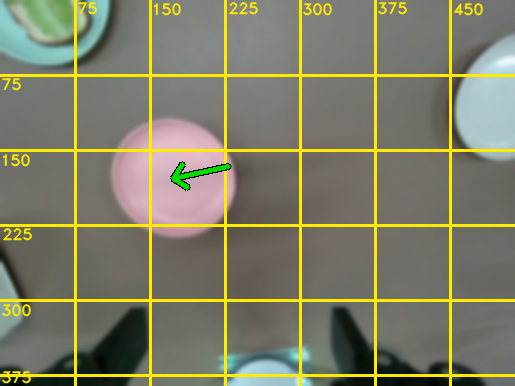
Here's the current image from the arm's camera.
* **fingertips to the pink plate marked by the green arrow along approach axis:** 0.37 m
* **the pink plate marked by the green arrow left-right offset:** left by 0.14 m
